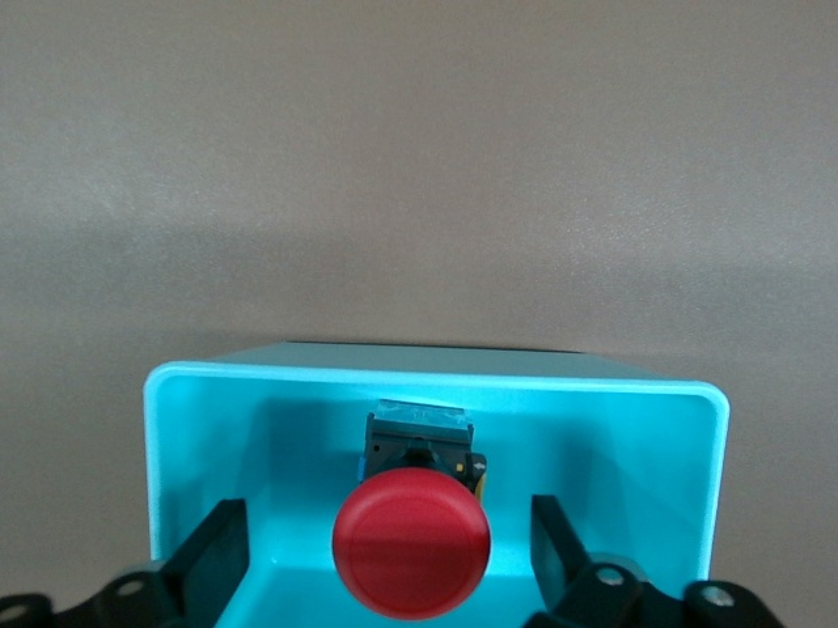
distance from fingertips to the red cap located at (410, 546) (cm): 5
